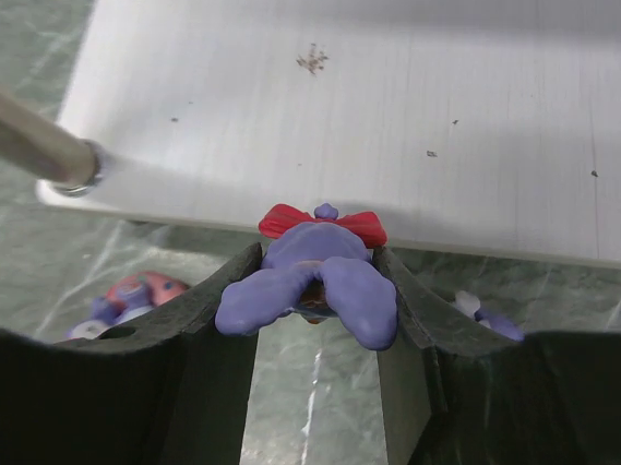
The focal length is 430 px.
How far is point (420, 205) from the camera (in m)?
0.198
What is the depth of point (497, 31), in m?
0.220
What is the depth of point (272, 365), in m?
0.245
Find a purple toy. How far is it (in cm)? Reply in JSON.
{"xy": [318, 274], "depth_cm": 10.6}
